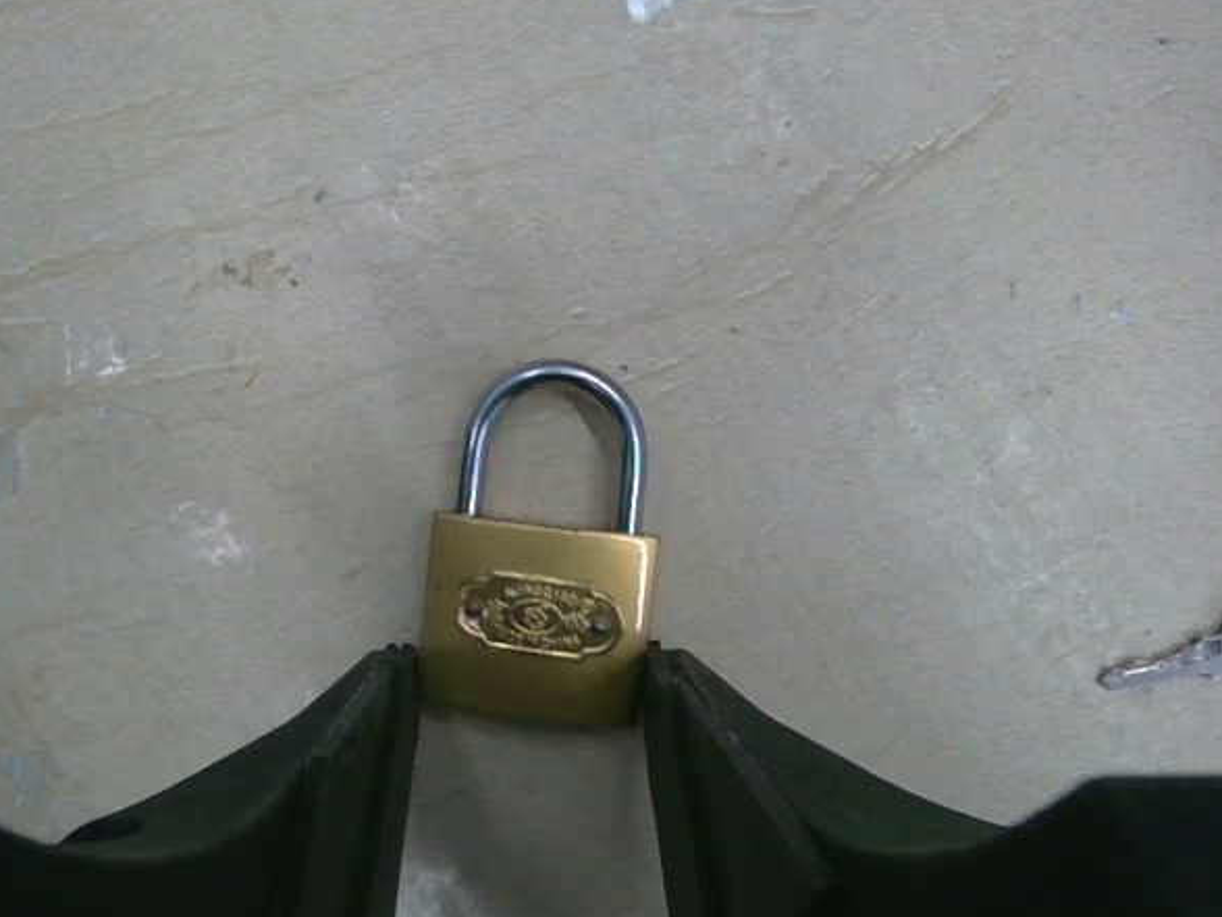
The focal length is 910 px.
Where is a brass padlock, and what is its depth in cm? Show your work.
Pixel: (537, 593)
Endpoints: (523, 718), (568, 361)
Size in the image = √((568 − 523)² + (718 − 361)²) = 360 px
Actual size ≈ 5.9 cm
Depth = focal length × actual size / size in the image = 910 × 5.9 / 360 = 14.9 cm
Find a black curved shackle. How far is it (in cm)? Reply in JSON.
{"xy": [555, 371], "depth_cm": 15.2}
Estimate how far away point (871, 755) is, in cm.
15.4
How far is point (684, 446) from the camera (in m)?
0.154
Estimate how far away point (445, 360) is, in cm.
15.4
